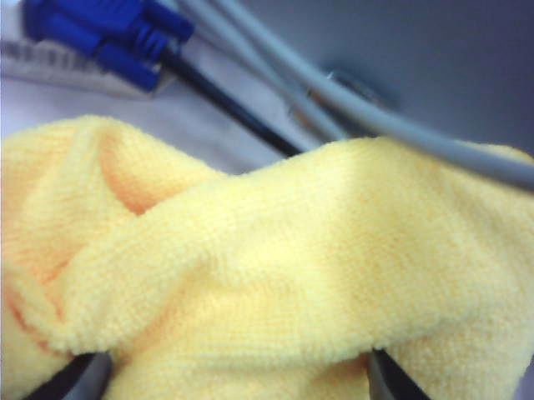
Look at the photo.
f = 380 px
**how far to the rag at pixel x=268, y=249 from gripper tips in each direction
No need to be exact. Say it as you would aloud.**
right by one centimetre / up by two centimetres / forward by one centimetre

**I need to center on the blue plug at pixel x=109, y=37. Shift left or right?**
left

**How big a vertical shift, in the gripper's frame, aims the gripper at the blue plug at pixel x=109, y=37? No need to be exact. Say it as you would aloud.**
up by six centimetres

